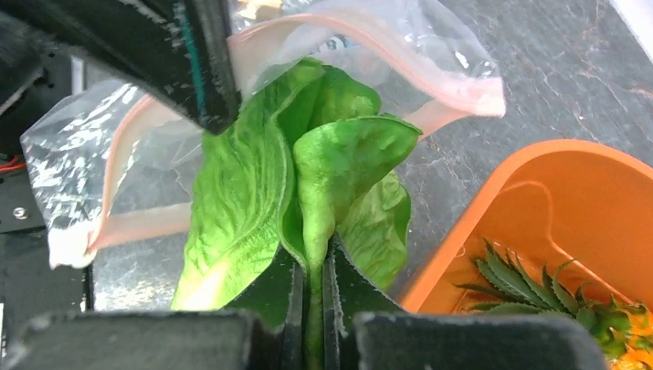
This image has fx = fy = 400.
**Question:** I'd like to know the distance between the point at (237,184) and the point at (257,90). Answer in centimeters. A rough figure will do. Just the number.
**Answer:** 4

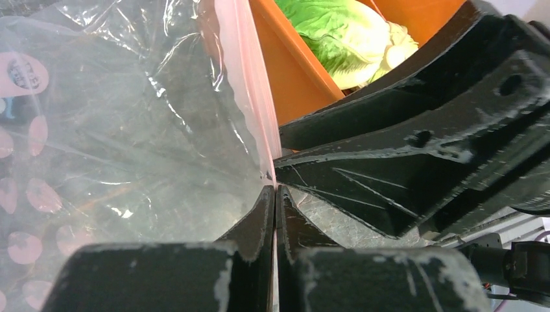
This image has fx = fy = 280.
**Question:** I'd like to know the distance between the point at (239,134) and the point at (462,99). Answer in centimeters. A rough figure will do. Just the number.
**Answer:** 28

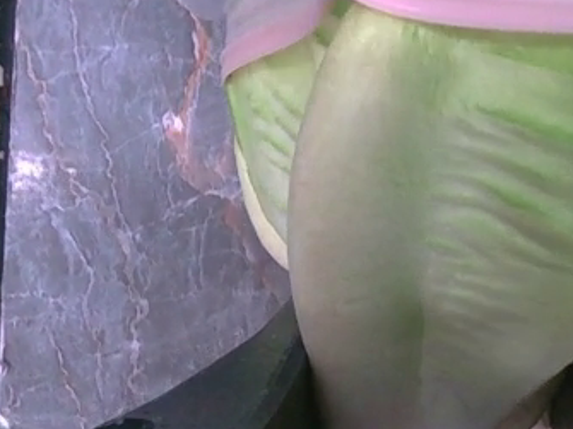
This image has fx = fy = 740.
**Question:** I'd like to know the distance between the point at (9,152) and the point at (570,301). Answer in centimeters. A rough figure will do. Just the number.
**Answer:** 18

